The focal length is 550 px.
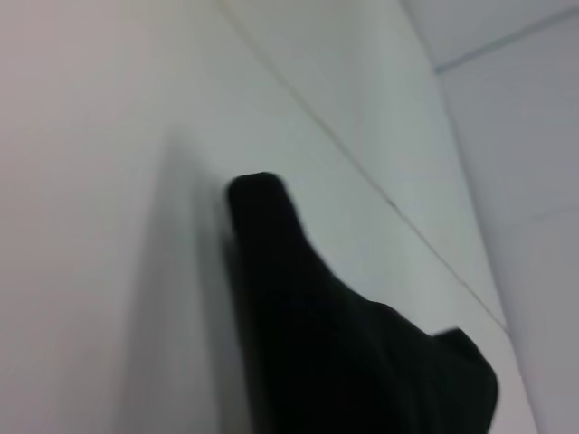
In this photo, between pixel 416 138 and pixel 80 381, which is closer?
pixel 80 381

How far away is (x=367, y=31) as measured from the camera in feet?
2.156

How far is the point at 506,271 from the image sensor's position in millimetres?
859

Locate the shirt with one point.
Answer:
(362, 363)

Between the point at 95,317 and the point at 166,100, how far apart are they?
0.359 feet

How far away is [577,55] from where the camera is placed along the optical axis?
35.87 inches

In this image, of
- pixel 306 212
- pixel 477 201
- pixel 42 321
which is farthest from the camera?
pixel 477 201

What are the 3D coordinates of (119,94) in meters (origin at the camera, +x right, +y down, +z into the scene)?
(-0.063, -0.049, 0.215)

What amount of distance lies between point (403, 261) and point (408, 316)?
0.060m

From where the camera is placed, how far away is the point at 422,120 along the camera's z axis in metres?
0.792

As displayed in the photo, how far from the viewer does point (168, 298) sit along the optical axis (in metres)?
0.198

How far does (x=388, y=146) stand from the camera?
22.35 inches

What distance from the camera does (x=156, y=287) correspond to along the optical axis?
195mm

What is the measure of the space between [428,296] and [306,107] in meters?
0.221

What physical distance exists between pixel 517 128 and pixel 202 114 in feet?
2.618

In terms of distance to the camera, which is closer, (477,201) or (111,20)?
(111,20)

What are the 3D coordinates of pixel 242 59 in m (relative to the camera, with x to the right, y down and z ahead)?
(-0.024, -0.094, 0.325)

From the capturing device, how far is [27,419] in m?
0.137
